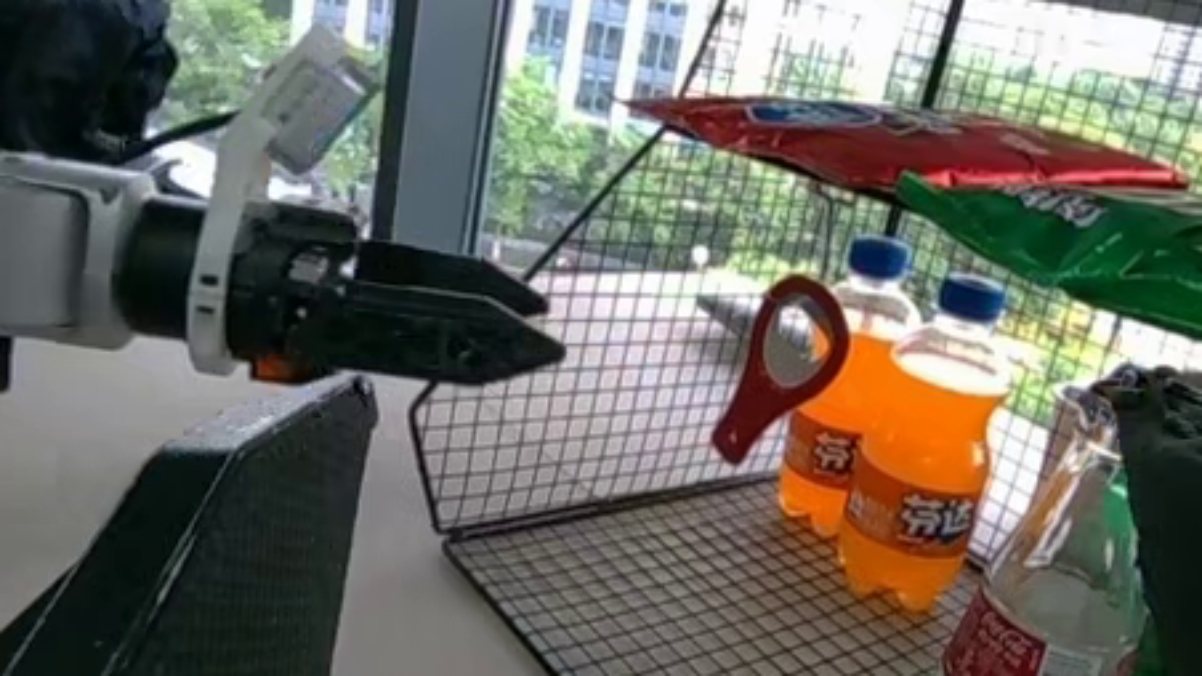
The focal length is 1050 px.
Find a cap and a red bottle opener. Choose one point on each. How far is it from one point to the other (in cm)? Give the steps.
Cap: pixel (966, 296), depth ≈ 46.0 cm
Red bottle opener: pixel (791, 371), depth ≈ 42.1 cm
Gap across the image ≈ 8.8 cm
Depth gap = 46.0 - 42.1 = 3.9 cm
Distance = sqrt(gap across the image^2 + depth gap^2) = sqrt(8.8^2 + 3.9^2) = 9.6 cm
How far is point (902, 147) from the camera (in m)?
0.38
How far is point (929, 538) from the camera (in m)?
0.46
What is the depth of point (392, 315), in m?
0.33
